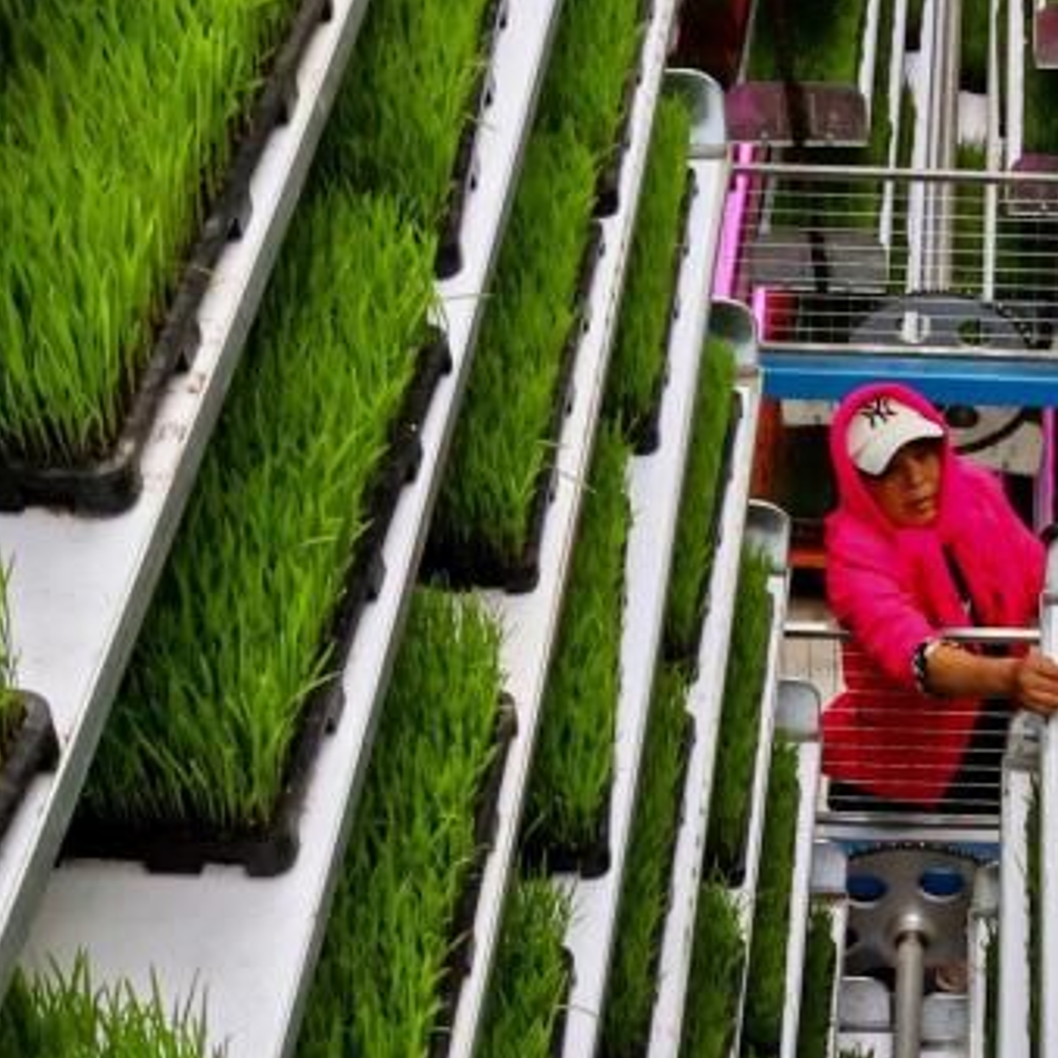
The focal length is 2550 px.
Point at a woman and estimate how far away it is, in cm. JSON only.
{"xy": [909, 603], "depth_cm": 436.6}
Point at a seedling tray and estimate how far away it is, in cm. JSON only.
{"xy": [151, 385], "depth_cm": 164.5}
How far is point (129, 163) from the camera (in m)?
1.687
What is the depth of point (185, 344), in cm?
168.8
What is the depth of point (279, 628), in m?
1.812
